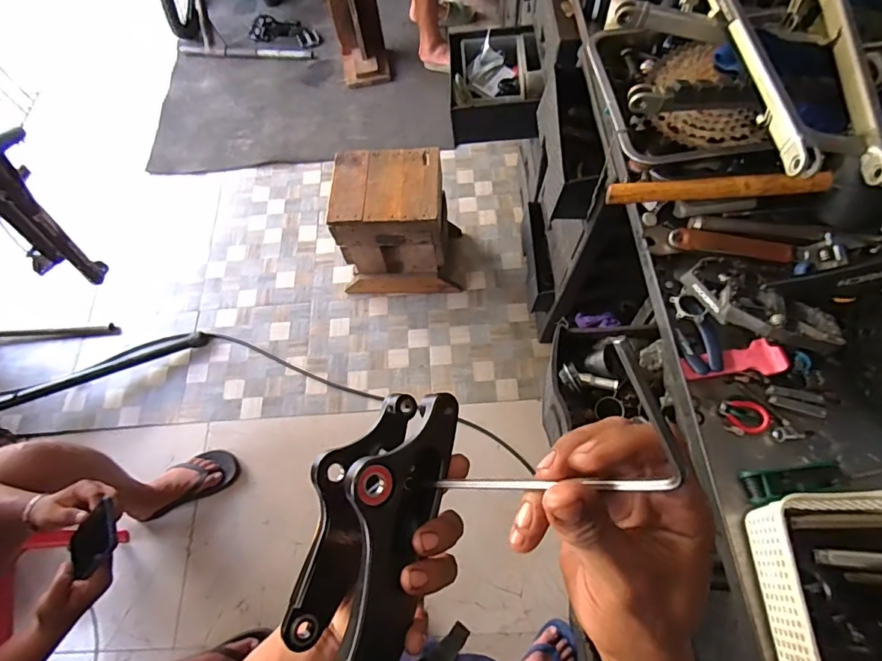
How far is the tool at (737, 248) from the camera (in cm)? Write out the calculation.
Opposite edges: (645, 240), (847, 255)
Real size across the view ~ 27.0 cm
Apparent size = sqrt((847 - 645)**2 + (255 - 240)**2) = 203 px
Focal length ~ 490 px
Depth = focal length * real size / apparent size = 490 * 27.0 / 203 = 65.2 cm
